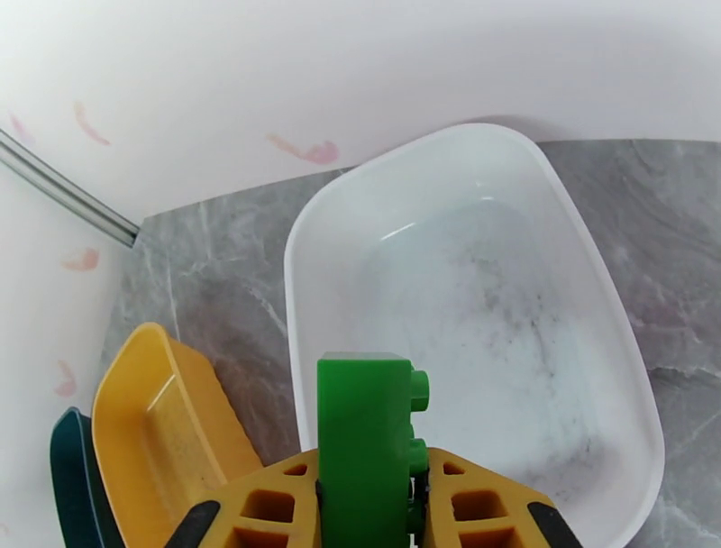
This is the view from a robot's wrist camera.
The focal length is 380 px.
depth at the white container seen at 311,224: 9.4 inches.
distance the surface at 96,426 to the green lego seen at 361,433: 14.0 inches.
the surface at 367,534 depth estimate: 2.6 inches.
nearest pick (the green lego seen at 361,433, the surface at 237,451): The green lego seen at 361,433.
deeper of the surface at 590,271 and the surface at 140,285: The surface at 140,285.
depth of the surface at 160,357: 12.1 inches.
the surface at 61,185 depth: 16.1 inches.
